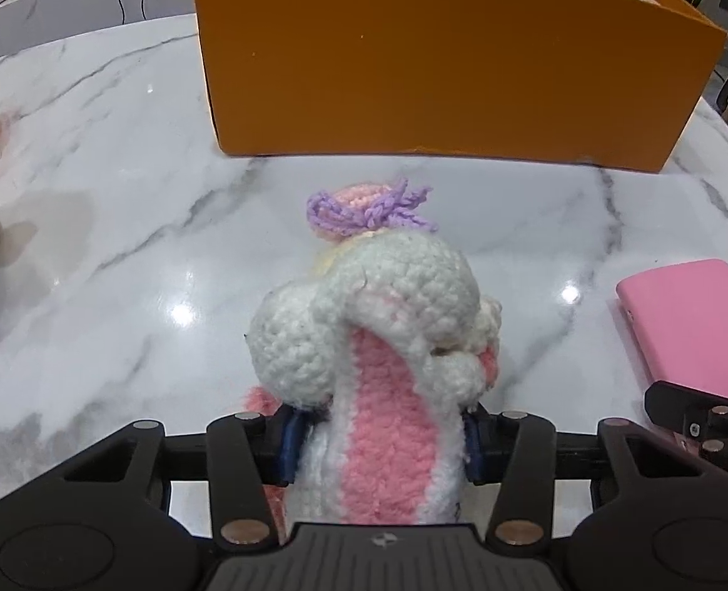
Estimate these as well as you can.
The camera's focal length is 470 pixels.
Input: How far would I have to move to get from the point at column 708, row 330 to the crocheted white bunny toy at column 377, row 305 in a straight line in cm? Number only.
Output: 16.6
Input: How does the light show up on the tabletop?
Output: As small bright reflections
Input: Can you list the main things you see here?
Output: A white and pink crocheted toy with a purple bow, an orange-brown box, a pink object, a marbled surface and black gripper parts.
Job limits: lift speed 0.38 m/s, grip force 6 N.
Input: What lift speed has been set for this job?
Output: 0.38 m/s
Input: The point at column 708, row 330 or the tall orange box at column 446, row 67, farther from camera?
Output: tall orange box
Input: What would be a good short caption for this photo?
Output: A black gripper holds a crocheted toy over a marble-patterned table.
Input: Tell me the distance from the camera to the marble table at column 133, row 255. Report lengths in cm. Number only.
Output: 20.3
